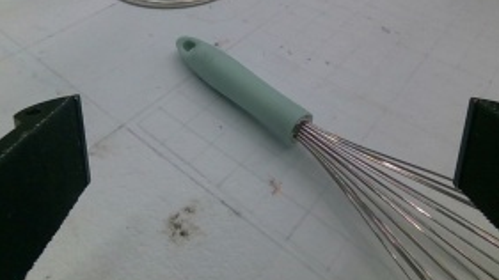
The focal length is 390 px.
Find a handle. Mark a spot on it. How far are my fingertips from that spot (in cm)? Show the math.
Where the fingertips would meet: at (265, 116), depth ≈ 11.4 cm
Handle: at (231, 78), depth ≈ 25.7 cm
Forward = object depth - fingertip depth = 25.7 - 11.4 = 14.3 cm
Right of the fingertips ≈ -1.0 cm
Down from the fingertips ≈ -1.5 cm
Straight-line distance = √(forward² + right² + down²) = √(14.3² + (-1.0)² + (-1.5)²) = 14.4 cm
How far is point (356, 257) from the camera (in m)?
0.190
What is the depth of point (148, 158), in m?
0.232
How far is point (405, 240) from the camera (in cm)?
19.6
